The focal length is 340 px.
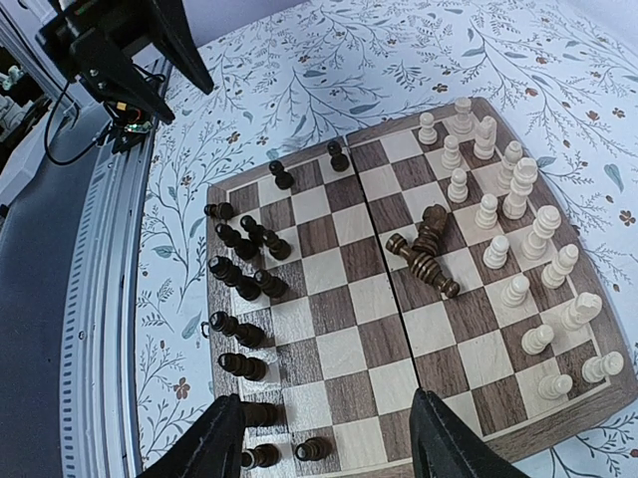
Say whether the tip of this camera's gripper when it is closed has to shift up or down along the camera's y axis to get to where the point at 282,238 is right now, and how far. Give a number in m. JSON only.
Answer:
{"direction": "up", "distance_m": 0.051}

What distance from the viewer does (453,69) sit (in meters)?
0.35

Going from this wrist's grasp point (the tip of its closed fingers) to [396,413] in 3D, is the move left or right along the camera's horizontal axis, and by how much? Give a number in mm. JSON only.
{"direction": "right", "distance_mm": 44}

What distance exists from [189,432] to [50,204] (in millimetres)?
635

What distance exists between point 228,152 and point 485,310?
318mm

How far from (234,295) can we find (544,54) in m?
0.45

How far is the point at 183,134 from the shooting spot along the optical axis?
1.424ft

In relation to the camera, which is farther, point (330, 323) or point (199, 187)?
point (199, 187)

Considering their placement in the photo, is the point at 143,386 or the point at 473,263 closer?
the point at 473,263

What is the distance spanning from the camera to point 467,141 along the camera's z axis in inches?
10.34

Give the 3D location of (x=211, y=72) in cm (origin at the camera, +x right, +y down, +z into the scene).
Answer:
(-18.4, -27.8, 50.9)

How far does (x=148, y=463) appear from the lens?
0.23 m

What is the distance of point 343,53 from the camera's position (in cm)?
42.0

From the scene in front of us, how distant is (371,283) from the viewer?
22.9 centimetres

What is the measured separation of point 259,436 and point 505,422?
0.516 feet

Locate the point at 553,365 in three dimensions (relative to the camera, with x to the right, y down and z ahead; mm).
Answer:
(144, 80, 166)

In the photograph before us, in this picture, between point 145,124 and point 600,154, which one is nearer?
point 600,154

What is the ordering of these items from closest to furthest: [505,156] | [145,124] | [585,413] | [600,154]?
[585,413] < [505,156] < [600,154] < [145,124]

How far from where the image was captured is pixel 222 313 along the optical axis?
20.1cm

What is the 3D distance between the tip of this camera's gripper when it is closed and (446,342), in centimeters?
12.9

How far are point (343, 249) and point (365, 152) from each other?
93mm

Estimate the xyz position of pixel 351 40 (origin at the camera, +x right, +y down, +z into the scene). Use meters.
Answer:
(0.044, -0.284, 0.435)

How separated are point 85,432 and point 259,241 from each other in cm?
28.3

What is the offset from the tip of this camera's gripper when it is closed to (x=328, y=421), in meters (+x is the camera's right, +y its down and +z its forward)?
(0.004, 0.064, 0.099)

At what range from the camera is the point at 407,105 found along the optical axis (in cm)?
33.8

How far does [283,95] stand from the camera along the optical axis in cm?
40.8

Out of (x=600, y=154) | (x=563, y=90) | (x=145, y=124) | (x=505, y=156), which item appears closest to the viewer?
(x=505, y=156)
